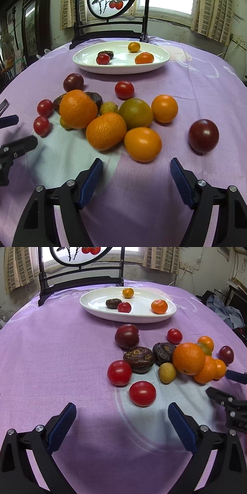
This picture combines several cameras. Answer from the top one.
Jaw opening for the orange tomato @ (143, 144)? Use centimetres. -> About 3.8 cm.
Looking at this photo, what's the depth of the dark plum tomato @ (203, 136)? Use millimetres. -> It's roughly 117 mm from the lens.
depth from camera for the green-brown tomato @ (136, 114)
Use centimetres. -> Roughly 12.9 cm.
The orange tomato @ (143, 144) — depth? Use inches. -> 4.3 in.
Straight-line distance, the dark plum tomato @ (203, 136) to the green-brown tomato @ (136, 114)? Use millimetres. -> Roughly 81 mm in a straight line.
